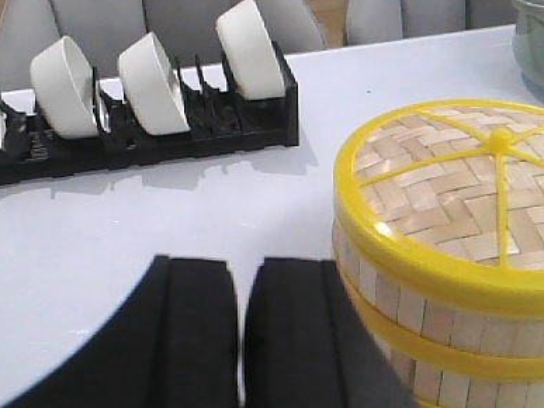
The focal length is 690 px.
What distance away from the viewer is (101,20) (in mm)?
1023

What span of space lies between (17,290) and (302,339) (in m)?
0.577

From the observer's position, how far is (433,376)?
1.569 feet

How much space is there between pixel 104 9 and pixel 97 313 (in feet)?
1.930

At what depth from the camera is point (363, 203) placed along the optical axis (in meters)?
0.470

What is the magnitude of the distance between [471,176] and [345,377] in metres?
0.407

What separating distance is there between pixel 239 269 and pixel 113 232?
0.138 metres

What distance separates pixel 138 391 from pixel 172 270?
3.2cm

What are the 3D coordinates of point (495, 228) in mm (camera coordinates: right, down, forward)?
(139, 15, 441)

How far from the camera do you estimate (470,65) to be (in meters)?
0.927

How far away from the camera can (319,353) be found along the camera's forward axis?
0.089m

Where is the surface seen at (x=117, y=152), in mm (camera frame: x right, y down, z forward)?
(-170, -56, 750)

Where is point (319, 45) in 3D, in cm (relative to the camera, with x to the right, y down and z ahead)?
(7.0, -22.9, 99.0)

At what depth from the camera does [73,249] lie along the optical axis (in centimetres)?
65.8

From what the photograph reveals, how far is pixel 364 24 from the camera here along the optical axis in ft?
3.424

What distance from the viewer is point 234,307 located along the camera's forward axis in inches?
3.93

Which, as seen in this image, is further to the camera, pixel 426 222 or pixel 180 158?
pixel 180 158

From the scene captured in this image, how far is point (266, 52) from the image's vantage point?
71.5cm

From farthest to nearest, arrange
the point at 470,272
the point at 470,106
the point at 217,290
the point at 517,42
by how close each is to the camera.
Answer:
the point at 517,42
the point at 470,106
the point at 470,272
the point at 217,290

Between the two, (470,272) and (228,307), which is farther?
(470,272)

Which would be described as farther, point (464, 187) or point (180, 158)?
point (180, 158)

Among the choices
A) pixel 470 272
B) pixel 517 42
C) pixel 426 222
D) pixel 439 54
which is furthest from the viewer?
pixel 439 54

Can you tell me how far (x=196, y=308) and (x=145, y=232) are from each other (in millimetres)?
589
